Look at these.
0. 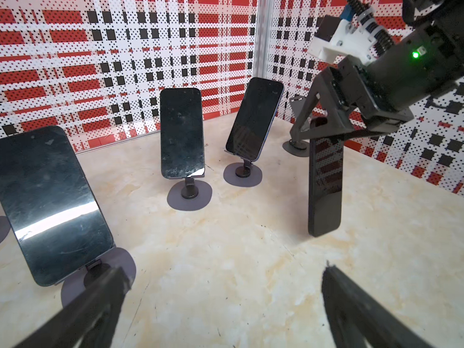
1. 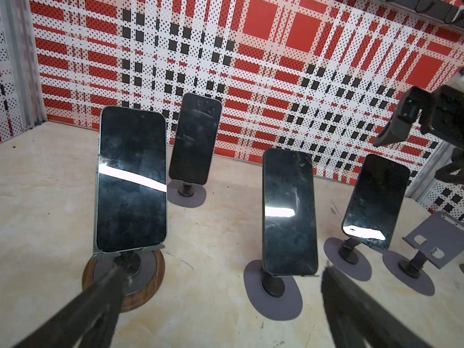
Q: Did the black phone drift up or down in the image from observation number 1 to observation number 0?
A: up
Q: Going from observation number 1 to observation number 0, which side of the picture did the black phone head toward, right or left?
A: left
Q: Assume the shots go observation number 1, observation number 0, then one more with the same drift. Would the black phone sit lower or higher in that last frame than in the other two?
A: higher
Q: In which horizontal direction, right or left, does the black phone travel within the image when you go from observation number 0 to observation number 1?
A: right
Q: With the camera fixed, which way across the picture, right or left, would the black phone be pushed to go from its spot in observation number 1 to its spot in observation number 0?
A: left
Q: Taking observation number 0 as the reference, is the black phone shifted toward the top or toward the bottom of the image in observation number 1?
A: toward the bottom
